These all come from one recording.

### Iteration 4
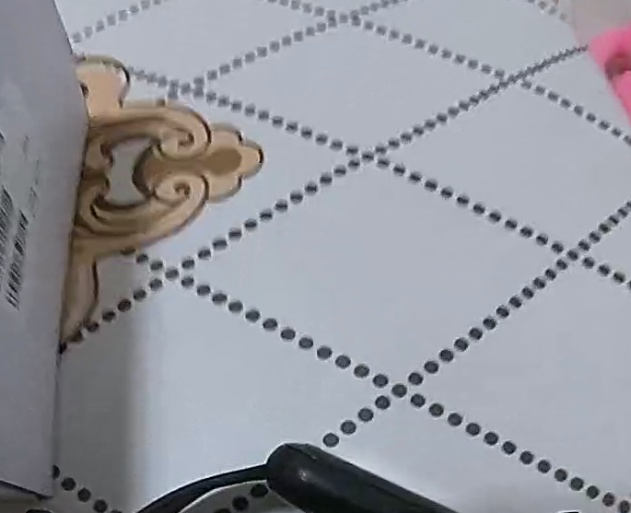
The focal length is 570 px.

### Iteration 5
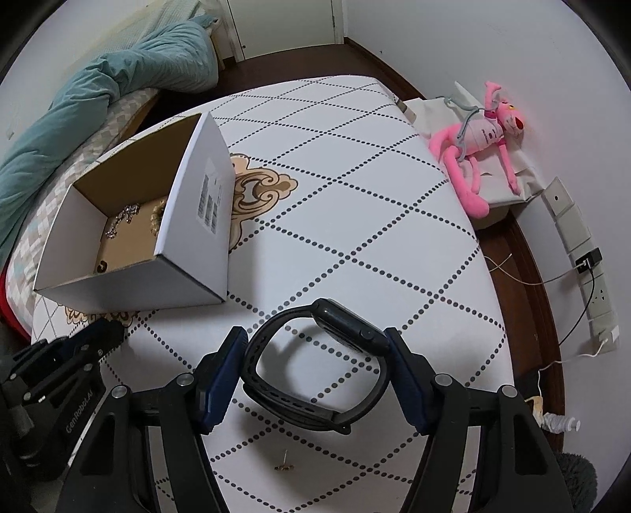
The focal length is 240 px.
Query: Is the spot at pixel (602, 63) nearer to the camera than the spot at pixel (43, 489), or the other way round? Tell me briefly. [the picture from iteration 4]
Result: The spot at pixel (43, 489), by the look of it.
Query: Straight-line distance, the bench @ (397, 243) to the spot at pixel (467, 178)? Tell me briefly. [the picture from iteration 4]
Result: My estimate is 3.1 cm.
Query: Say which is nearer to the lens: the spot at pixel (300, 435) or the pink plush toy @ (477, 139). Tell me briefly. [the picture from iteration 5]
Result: The spot at pixel (300, 435), by the look of it.
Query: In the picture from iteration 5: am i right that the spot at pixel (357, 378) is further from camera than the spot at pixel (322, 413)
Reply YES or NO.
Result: YES
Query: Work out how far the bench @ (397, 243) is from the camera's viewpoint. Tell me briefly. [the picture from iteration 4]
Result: 14.4 cm, roughly.
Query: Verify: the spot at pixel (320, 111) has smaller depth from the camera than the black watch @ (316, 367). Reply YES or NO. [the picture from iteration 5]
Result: NO
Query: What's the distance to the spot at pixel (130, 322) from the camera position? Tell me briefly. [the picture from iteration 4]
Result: Its depth is about 13.3 cm.
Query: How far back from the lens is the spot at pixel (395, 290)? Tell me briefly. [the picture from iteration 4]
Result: Depth: 13.7 cm.
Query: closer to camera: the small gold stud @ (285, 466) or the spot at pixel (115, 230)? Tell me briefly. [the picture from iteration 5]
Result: Closer: the small gold stud @ (285, 466)
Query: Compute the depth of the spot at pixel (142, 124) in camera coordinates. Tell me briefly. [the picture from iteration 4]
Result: 16.5 cm, roughly.
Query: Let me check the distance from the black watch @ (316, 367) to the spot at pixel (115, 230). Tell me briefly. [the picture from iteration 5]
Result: Close to 23.9 cm.
